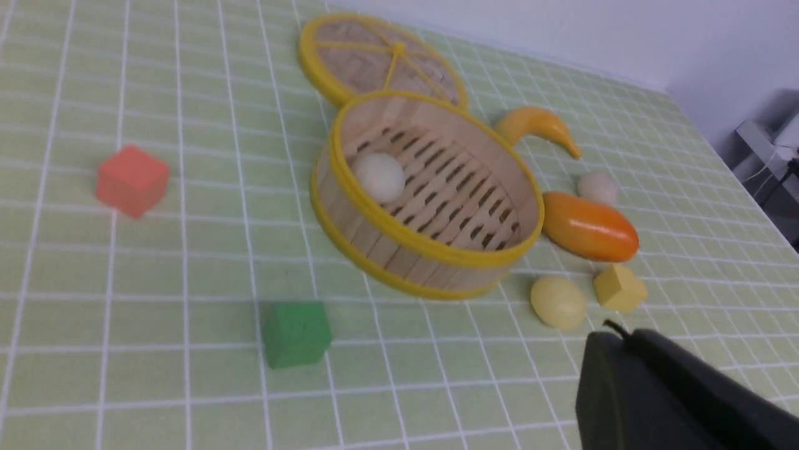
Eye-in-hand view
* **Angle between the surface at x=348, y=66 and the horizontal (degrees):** 16 degrees
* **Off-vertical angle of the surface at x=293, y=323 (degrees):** 88 degrees
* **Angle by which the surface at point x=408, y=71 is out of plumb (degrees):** 81 degrees
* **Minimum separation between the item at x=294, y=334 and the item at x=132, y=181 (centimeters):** 12 centimetres
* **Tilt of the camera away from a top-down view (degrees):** 50 degrees
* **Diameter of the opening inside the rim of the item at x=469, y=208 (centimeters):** 21 centimetres
